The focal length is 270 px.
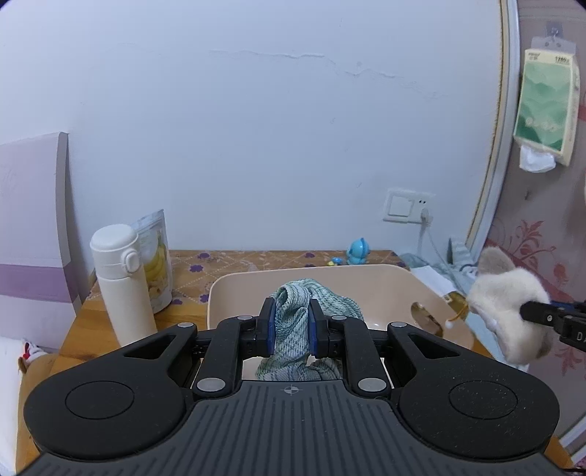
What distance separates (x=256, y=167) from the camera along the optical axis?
0.570 metres

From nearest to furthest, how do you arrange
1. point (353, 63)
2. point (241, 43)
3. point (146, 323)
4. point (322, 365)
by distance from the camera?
point (322, 365), point (146, 323), point (241, 43), point (353, 63)

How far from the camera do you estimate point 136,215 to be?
54.8 cm

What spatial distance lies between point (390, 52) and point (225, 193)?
51.8 centimetres

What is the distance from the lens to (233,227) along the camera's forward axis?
61.8cm

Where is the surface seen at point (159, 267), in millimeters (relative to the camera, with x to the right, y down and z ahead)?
(-215, 45, 408)

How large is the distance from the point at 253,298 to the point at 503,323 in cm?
30.7

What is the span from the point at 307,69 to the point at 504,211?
0.732m

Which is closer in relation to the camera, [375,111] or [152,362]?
[152,362]

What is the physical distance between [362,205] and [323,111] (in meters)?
0.255

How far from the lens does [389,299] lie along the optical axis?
42.0 centimetres

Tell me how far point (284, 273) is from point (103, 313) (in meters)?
0.325

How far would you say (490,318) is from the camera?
20.7cm

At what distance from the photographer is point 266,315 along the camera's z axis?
111 mm

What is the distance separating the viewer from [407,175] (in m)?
0.660

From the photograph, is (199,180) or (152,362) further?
(199,180)

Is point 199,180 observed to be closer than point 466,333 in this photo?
No

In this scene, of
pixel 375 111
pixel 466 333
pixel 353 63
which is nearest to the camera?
pixel 466 333

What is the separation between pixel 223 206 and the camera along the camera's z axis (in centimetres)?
59.1

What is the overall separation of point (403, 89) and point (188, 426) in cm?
71.5

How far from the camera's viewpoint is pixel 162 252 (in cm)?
41.8

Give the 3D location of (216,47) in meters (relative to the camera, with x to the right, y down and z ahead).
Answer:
(-0.151, -0.386, 0.434)

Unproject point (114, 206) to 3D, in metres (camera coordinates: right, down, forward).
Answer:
(-0.404, -0.076, 0.524)
